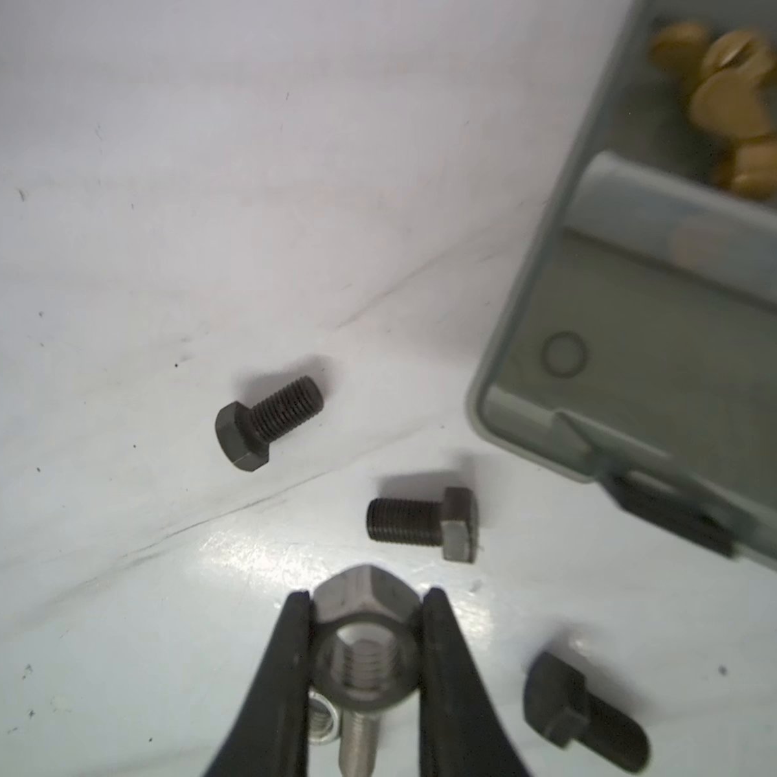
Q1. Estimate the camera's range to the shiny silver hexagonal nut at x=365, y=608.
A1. ~0.079 m

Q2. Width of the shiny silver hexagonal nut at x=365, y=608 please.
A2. ~0.019 m

